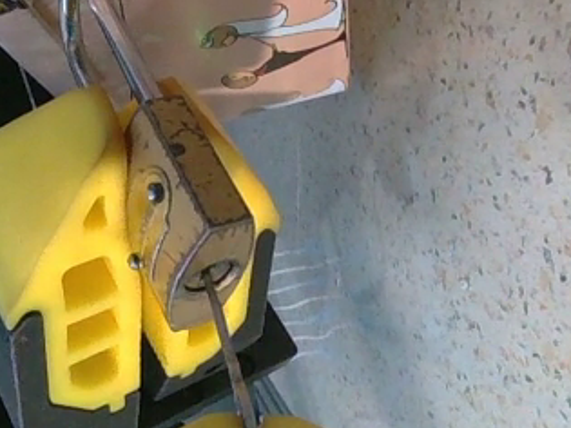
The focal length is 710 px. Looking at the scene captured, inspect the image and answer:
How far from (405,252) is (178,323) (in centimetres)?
13.2

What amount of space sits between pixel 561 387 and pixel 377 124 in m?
0.108

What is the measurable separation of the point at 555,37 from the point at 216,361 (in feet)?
0.327

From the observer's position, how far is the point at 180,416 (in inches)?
6.67

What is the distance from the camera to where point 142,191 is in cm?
11.1

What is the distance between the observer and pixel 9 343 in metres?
0.117

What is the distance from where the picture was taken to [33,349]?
12.0cm

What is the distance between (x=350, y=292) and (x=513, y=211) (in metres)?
0.156

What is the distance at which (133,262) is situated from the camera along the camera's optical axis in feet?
0.388

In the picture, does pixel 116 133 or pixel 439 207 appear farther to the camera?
pixel 439 207

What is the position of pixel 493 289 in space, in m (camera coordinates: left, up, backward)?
(-0.052, -0.019, -0.181)

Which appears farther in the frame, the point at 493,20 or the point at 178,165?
the point at 493,20

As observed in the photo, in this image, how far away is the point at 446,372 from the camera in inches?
8.77

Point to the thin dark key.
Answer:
(238, 383)

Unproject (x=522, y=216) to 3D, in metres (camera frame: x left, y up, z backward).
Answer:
(-0.052, -0.001, -0.160)

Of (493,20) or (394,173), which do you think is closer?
(493,20)

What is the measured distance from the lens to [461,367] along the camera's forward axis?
0.211 m

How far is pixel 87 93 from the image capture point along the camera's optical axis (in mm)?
114

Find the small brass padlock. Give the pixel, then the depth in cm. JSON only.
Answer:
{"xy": [191, 225], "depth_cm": 10.1}
